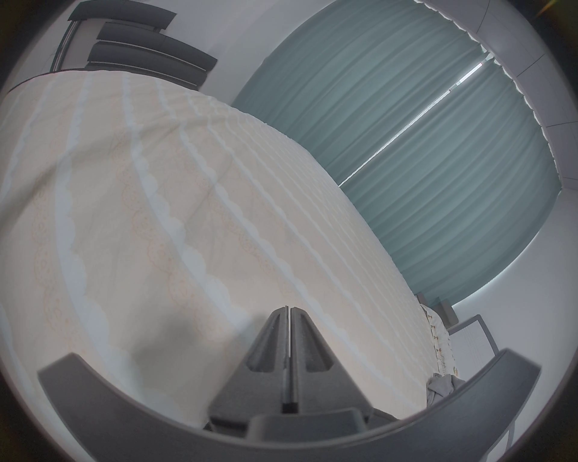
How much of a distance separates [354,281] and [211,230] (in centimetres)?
26.8

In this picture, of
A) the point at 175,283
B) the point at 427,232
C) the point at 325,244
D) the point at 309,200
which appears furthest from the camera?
the point at 427,232

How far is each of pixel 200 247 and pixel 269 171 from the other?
23.2 cm

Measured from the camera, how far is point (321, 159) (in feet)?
4.324

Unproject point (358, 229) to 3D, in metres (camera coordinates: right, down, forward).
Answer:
(0.290, -0.007, 0.618)

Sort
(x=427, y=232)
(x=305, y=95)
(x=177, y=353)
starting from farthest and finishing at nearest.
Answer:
1. (x=305, y=95)
2. (x=427, y=232)
3. (x=177, y=353)

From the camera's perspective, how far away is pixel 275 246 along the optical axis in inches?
7.07

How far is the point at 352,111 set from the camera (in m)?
1.077

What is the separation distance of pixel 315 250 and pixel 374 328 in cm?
18.0

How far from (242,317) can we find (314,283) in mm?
109

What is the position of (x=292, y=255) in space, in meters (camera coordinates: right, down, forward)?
(0.004, 0.031, 0.192)

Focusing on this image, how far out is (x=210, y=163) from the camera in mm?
181

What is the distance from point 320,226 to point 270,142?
1.107 ft

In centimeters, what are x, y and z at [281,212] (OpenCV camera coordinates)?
(-1.2, -2.8, 23.6)

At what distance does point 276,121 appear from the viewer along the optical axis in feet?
4.577

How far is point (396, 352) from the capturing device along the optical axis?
0.775 feet

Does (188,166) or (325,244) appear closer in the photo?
(188,166)

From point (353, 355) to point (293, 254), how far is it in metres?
0.153

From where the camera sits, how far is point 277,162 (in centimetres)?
37.7

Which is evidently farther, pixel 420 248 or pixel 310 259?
pixel 420 248

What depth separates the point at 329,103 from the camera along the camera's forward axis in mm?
1138

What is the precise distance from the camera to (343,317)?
0.188 metres

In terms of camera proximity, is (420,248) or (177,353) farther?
(420,248)
